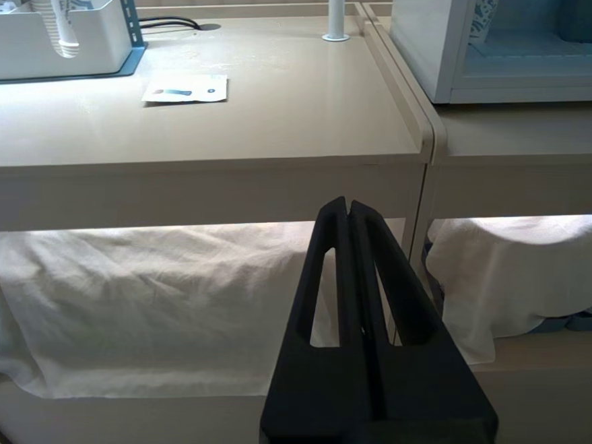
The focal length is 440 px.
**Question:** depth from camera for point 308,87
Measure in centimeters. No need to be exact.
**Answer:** The depth is 70 cm.

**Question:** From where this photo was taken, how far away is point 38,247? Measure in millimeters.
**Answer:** The camera is 863 mm from point 38,247.

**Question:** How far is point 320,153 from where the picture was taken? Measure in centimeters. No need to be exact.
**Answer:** I'd estimate 53 cm.

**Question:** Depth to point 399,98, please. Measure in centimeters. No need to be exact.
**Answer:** Around 62 cm.

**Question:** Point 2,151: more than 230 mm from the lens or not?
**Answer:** Yes

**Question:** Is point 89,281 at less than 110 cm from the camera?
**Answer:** Yes

